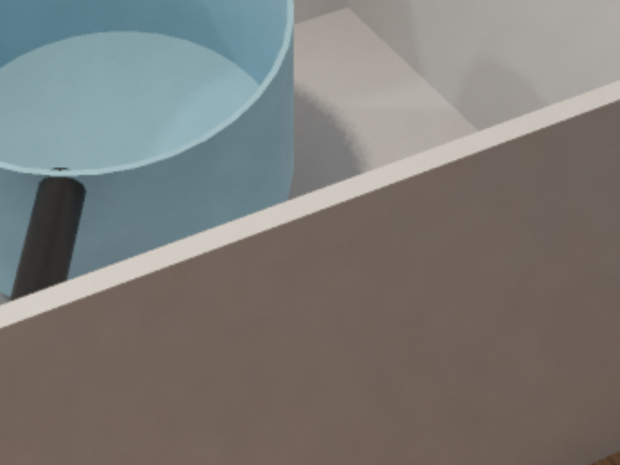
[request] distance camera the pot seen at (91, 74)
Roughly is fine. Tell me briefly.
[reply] About 97 cm.
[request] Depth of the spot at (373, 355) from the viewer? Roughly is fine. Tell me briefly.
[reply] The camera is 69 cm from the spot at (373, 355).
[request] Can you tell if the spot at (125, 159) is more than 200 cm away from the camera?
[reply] no
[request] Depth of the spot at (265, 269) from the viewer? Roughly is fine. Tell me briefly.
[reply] Roughly 63 cm.
